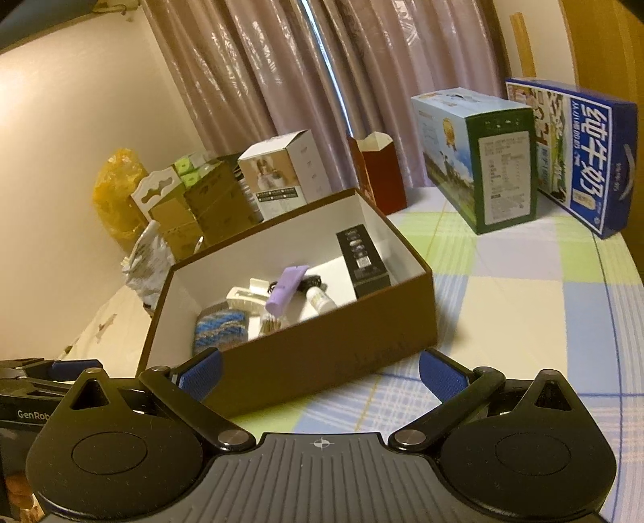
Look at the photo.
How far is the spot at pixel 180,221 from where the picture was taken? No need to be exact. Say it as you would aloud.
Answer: one hundred eighteen centimetres
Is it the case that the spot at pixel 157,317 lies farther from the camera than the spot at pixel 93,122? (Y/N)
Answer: N
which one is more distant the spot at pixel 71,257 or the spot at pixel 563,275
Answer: the spot at pixel 71,257
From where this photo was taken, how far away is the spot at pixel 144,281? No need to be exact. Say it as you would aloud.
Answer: one hundred eleven centimetres
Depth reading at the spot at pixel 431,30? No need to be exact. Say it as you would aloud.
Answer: eighty-nine centimetres
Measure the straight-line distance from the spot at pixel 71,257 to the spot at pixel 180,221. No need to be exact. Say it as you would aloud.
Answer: seventy-five centimetres
